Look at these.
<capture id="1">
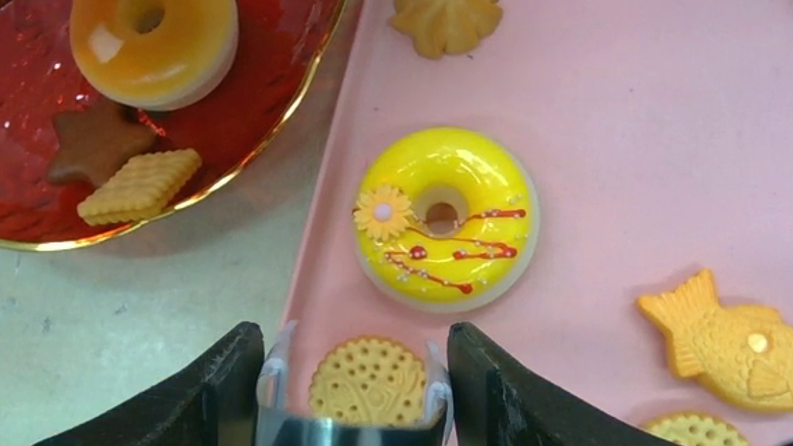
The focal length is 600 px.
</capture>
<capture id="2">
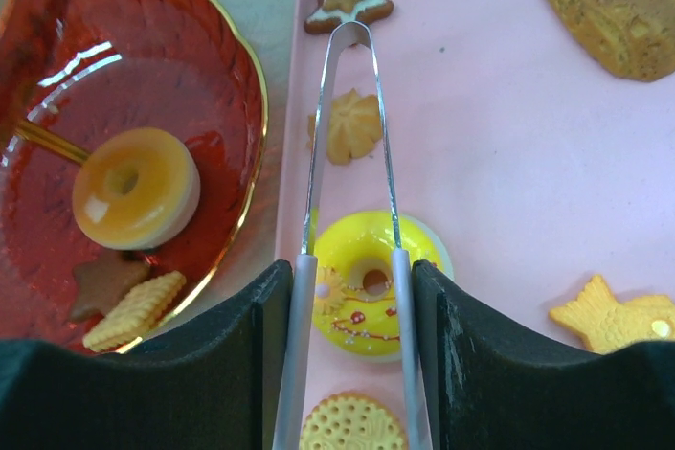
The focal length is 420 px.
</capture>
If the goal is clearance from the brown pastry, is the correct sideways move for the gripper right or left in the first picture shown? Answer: right
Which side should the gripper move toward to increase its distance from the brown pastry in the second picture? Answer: left
